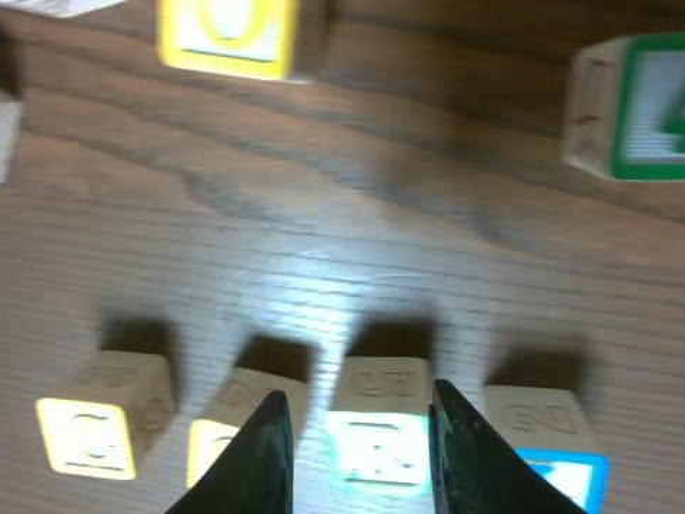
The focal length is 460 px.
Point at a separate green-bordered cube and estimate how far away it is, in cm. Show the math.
Pixel: (671, 97)
Endpoints: (673, 33), (673, 179)
Size in the image = 179 - 33 = 146 px
Actual size ≈ 3.0 cm
Distance = focal length × actual size / size in the image = 460 × 3.0 / 146 = 9.5 cm
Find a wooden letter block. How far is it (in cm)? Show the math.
Pixel: (106, 413)
Endpoints: (105, 351), (105, 477)
Size in the image = 477 - 351 = 126 px
Actual size ≈ 4.3 cm
Distance = focal length × actual size / size in the image = 460 × 4.3 / 126 = 15.7 cm
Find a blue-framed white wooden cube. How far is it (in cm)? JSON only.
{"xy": [534, 414], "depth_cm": 14.1}
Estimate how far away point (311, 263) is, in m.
0.151
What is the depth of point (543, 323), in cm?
14.6
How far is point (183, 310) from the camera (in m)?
0.164
